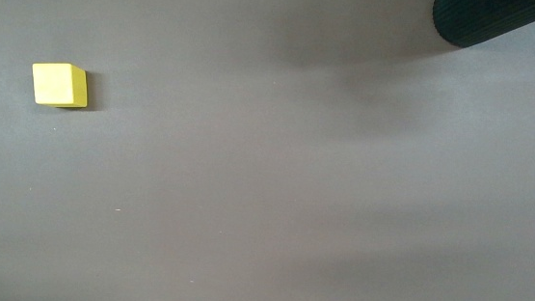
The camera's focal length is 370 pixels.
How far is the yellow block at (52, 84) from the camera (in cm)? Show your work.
Physical size ≈ 6.4 cm
Endpoints: (34, 84), (86, 84)
Size in pixels = 86 − 34 = 52 px
Depth = focal length × physical size ÷ size in pixels = 370 × 6.4 ÷ 52 = 45.5 cm
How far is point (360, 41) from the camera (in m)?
0.50
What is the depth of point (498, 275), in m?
0.56
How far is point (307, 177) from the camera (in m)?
0.53
